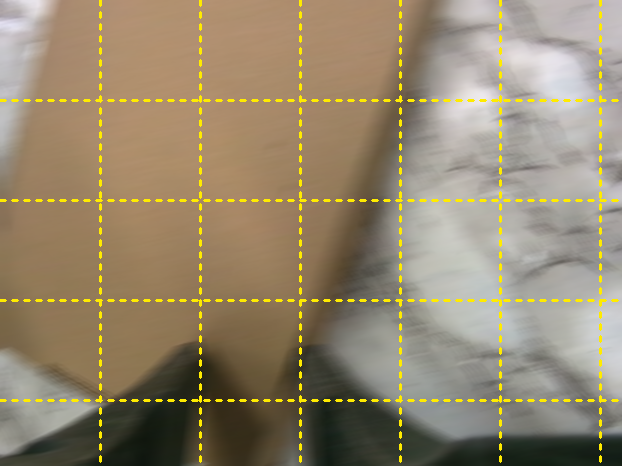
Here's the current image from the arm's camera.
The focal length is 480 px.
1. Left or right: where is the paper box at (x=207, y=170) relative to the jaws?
left
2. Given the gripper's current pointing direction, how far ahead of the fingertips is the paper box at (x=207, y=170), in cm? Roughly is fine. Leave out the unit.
5
